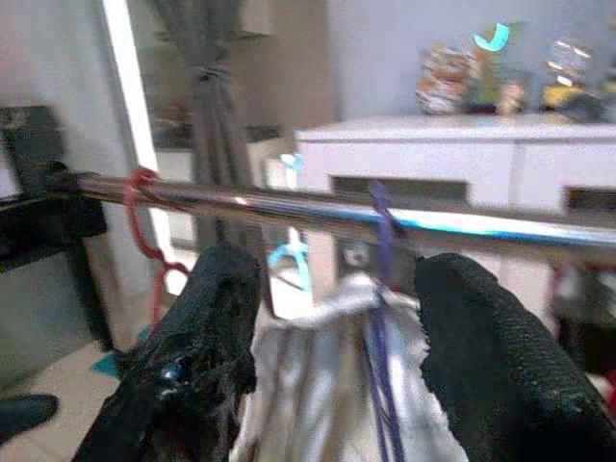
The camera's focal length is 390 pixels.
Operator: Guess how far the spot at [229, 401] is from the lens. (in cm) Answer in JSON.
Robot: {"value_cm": 6.7}
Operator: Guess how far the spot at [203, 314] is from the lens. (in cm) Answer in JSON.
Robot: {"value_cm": 6.9}
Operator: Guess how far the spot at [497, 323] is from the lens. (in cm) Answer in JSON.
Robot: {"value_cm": 6.7}
